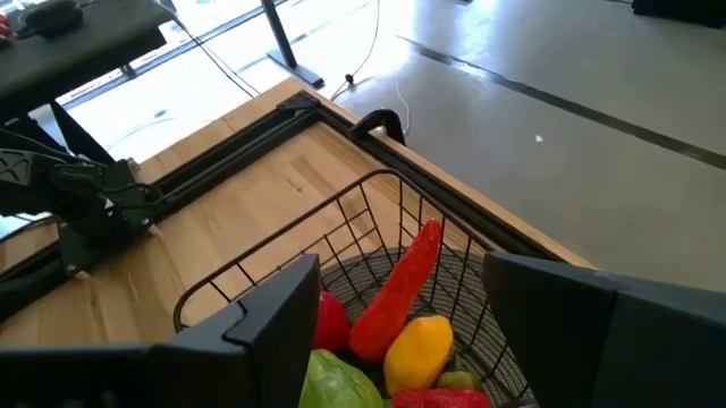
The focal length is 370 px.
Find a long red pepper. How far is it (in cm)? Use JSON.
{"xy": [377, 329], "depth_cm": 32.3}
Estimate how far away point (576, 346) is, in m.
0.067
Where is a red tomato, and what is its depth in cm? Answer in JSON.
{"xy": [334, 328], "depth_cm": 33.7}
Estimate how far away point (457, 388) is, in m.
0.290
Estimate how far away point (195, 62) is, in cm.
302.4
